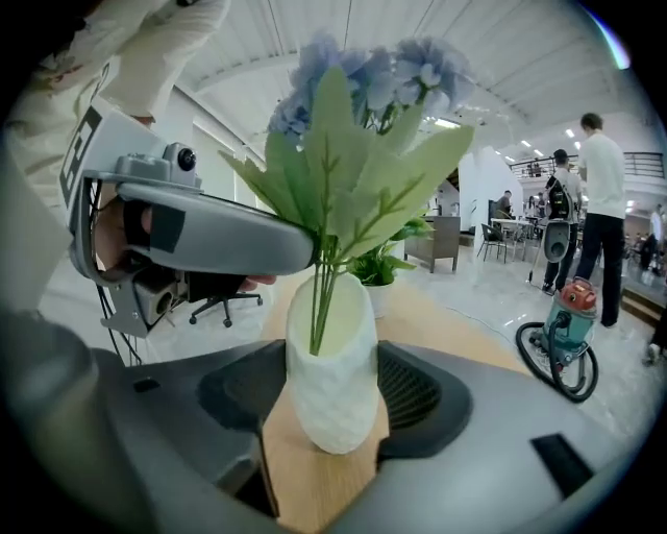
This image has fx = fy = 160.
The surface at (464, 258) is at a depth of 2.50 meters.
The 3D distance between the surface at (237, 146) and the surface at (240, 186) comes to 0.90 meters.
The surface at (475, 264) lies at roughly 2.08 meters from the camera.
From the viewpoint of this photo, the surface at (455, 259) is 1.86 meters away.
